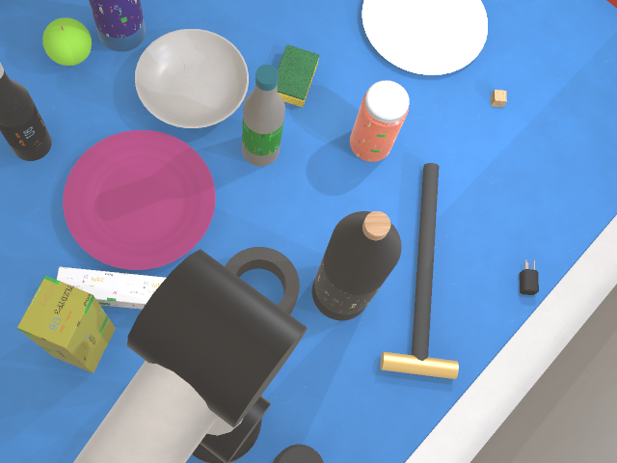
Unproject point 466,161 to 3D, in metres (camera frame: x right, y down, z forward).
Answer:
(0.257, -0.114, 1.262)

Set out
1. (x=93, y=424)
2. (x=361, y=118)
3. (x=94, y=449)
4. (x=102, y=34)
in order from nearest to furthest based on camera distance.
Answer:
(x=94, y=449) < (x=93, y=424) < (x=361, y=118) < (x=102, y=34)

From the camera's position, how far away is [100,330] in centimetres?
104.0

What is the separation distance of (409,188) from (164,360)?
76.8 cm

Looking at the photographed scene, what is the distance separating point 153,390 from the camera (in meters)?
0.537

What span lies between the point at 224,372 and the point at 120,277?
63.0cm

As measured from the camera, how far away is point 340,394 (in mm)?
1121

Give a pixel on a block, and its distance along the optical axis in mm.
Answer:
[498,98], 1282 mm

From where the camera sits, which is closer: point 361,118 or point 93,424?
point 93,424

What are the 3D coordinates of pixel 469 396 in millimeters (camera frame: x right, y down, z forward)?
(368, 379, 1776)

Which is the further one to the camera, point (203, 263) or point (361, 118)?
point (361, 118)

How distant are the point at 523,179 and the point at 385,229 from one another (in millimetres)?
472

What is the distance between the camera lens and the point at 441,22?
52.72 inches

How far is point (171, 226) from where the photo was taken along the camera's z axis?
117.4 centimetres

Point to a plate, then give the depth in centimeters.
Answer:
[139, 200], 118.3 centimeters

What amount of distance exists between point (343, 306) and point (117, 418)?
1.825 feet

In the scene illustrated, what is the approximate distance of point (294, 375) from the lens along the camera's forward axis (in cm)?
112.3

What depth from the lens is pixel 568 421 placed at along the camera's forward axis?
1.341 m

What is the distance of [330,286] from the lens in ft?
3.379
